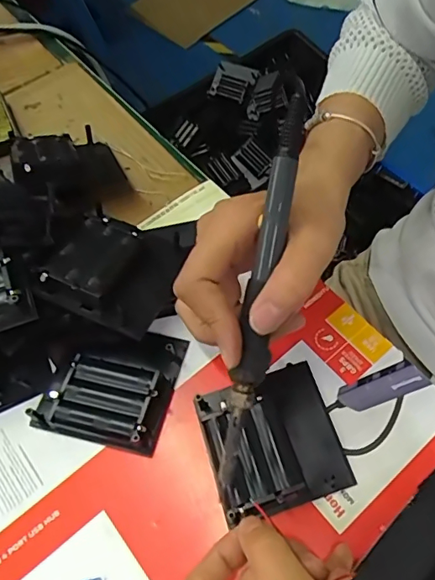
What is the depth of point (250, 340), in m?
0.24
